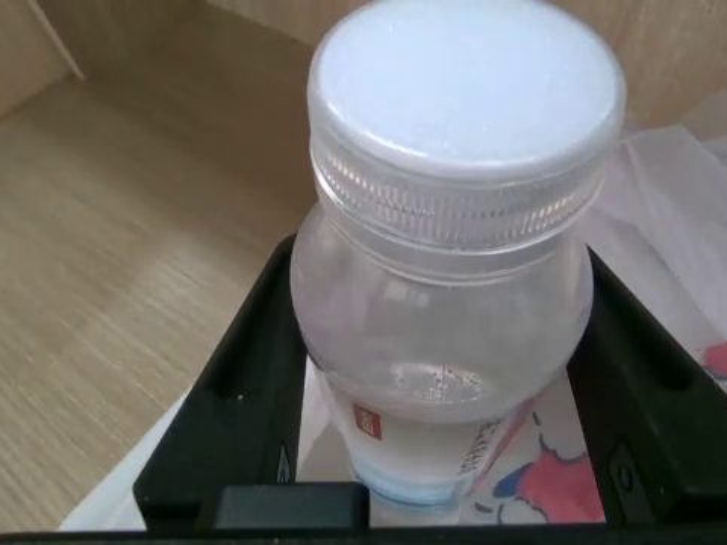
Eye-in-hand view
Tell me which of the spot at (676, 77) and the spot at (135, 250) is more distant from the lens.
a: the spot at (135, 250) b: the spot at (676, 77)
a
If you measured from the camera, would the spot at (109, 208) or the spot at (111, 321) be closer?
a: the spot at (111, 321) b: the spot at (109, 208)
a
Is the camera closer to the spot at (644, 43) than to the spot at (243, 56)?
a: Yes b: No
a
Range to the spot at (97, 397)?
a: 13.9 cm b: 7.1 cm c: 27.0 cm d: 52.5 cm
c
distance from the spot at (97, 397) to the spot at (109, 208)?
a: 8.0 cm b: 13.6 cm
b
